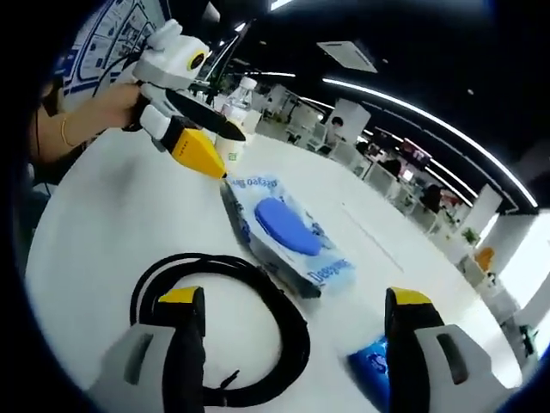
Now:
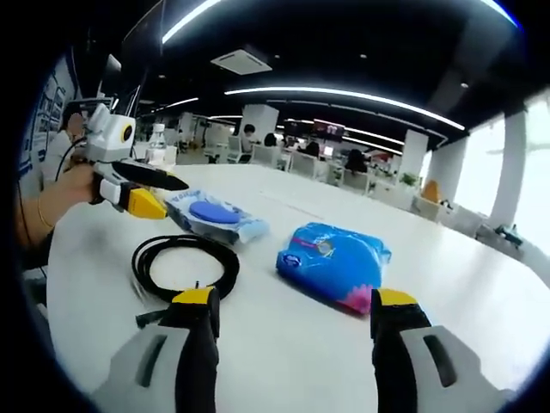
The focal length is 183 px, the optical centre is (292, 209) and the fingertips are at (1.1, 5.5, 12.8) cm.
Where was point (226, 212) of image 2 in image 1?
[303, 229]
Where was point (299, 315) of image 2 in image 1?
out of view
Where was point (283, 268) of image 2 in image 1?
[362, 365]
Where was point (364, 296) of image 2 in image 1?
out of view
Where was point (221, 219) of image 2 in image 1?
[295, 245]
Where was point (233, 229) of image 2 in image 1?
[314, 280]
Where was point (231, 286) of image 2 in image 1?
[284, 387]
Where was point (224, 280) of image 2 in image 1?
[275, 377]
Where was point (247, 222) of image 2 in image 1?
[334, 268]
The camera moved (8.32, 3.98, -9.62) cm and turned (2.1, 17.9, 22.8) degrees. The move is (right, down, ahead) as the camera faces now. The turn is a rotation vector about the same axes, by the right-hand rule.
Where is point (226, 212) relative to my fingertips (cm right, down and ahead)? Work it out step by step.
In image 1: (303, 229)
Lens distortion: too large to triangulate
Depth ≈ 34.2 cm
Right of the camera ≈ -12.8 cm
Down from the camera ≈ 0.5 cm
From the fingertips = (right, down, depth) − fingertips = (-12.8, 0.5, 34.2) − (1.1, 5.5, 12.8) = (-13.9, -5.0, 21.4) cm
Is that point where the fingertips would close? no
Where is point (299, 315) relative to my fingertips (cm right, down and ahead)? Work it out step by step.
In image 1: out of view, so can't triangulate
Depth ≈ 17.0 cm
Right of the camera ≈ 0.8 cm
Down from the camera ≈ 11.2 cm
From the fingertips = (right, down, depth) − fingertips = (0.8, 11.2, 17.0) − (1.1, 5.5, 12.8) = (-0.3, 5.7, 4.2) cm
Is that point where the fingertips would close? no
